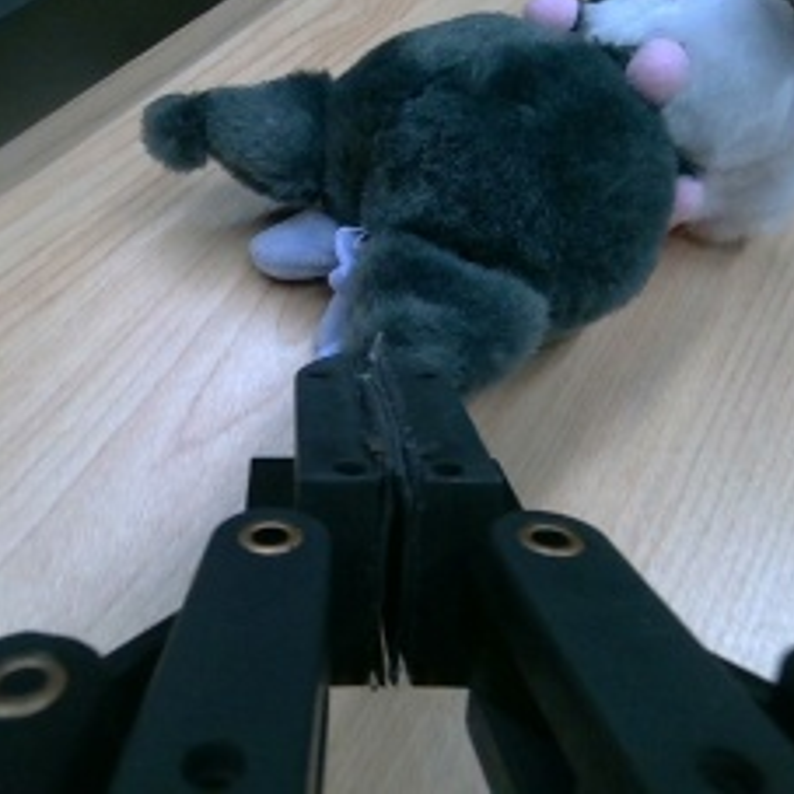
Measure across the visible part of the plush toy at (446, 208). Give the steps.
True size ≈ 8.0 cm
Opposite edges: (256, 259), (672, 148)
Size in pixels = √((672 - 256)² + (259 - 148)²) = 431 px
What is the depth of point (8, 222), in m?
0.176
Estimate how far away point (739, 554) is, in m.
0.132
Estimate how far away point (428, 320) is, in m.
0.115
